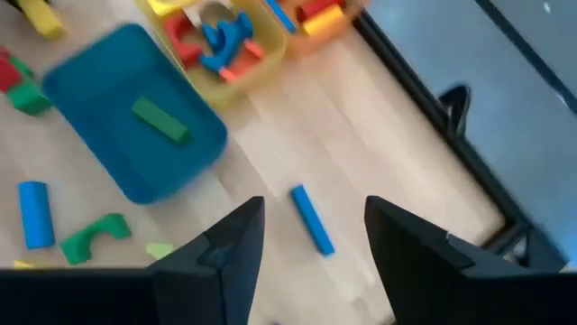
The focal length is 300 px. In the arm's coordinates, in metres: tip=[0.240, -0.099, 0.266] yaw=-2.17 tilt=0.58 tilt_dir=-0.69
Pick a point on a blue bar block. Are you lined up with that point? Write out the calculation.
Blue bar block: pixel (310, 219)
Spot straight below the gripper: (285, 224)
Error right in the picture ≈ 0.030 m
Error up in the picture ≈ 0.005 m
Picture right, in the arm's axes = (cos(yaw), sin(yaw)) = (cos(-2.17), sin(-2.17)) = (-0.564, -0.826)
Picture up, in the arm's axes = (-sin(yaw), cos(yaw)) = (0.826, -0.564)
Move = error right * picture right + error up * picture up = 0.030 * (-0.564, -0.826) + 0.005 * (0.826, -0.564) = (-0.013, -0.028) m
New position = tip + move = (0.240, -0.099) + (-0.013, -0.028) = (0.227, -0.127) m
Distance to move = sqrt((-0.013)^2 + (-0.028)^2) = 0.031 m
Lined up (within 0.02 m)? 0.031 >= 0.02, so no
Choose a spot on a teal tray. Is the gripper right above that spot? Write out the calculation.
Teal tray: pixel (99, 62)
Spot straight below the gripper: (285, 224)
Error right in the picture ≈ -0.224 m
Error up in the picture ≈ 0.187 m
Picture right, in the arm's axes = (cos(yaw), sin(yaw)) = (cos(-2.17), sin(-2.17)) = (-0.564, -0.826)
Picture up, in the arm's axes = (-sin(yaw), cos(yaw)) = (0.826, -0.564)
Move = error right * picture right + error up * picture up = -0.224 * (-0.564, -0.826) + 0.187 * (0.826, -0.564) = (0.281, 0.080) m
New position = tip + move = (0.240, -0.099) + (0.281, 0.080) = (0.521, -0.019) m
Distance to move = sqrt(0.281^2 + 0.080^2) = 0.292 m
Lined up (within 0.02 m)? 0.292 >= 0.02, so no
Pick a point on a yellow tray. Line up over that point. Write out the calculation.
Yellow tray: pixel (270, 61)
Spot straight below the gripper: (285, 224)
Error right in the picture ≈ -0.021 m
Error up in the picture ≈ 0.187 m
Picture right, in the arm's axes = (cos(yaw), sin(yaw)) = (cos(-2.17), sin(-2.17)) = (-0.564, -0.826)
Picture up, in the arm's axes = (-sin(yaw), cos(yaw)) = (0.826, -0.564)
Move = error right * picture right + error up * picture up = -0.021 * (-0.564, -0.826) + 0.187 * (0.826, -0.564) = (0.166, -0.088) m
New position = tip + move = (0.240, -0.099) + (0.166, -0.088) = (0.406, -0.187) m
Distance to move = sqrt(0.166^2 + (-0.088)^2) = 0.188 m
Lined up to begin with (within 0.02 m)? 0.188 >= 0.02, so no
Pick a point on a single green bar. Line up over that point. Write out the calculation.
Single green bar: pixel (161, 122)
Spot straight below the gripper: (285, 224)
Error right in the picture ≈ -0.156 m
Error up in the picture ≈ 0.125 m
Picture right, in the arm's axes = (cos(yaw), sin(yaw)) = (cos(-2.17), sin(-2.17)) = (-0.564, -0.826)
Picture up, in the arm's axes = (-sin(yaw), cos(yaw)) = (0.826, -0.564)
Move = error right * picture right + error up * picture up = -0.156 * (-0.564, -0.826) + 0.125 * (0.826, -0.564) = (0.191, 0.058) m
New position = tip + move = (0.240, -0.099) + (0.191, 0.058) = (0.431, -0.041) m
Distance to move = sqrt(0.191^2 + 0.058^2) = 0.200 m
Lined up to begin with (within 0.02 m)? 0.200 >= 0.02, so no
